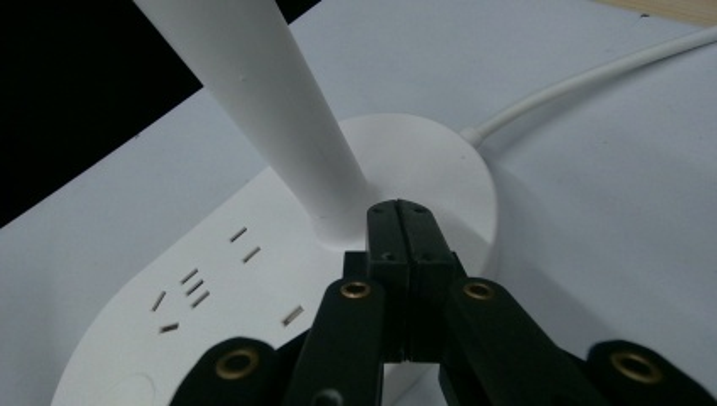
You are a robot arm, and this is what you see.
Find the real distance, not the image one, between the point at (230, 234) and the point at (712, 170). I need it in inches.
It's about 7.1 in.

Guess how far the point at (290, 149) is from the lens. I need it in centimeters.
It's 9.4 cm away.

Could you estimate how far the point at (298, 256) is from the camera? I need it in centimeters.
I'd say 13.3 cm.

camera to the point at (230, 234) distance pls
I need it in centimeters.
Depth: 14.9 cm.

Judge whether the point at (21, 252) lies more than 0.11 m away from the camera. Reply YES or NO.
YES

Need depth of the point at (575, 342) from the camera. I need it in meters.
Estimated at 0.116 m.

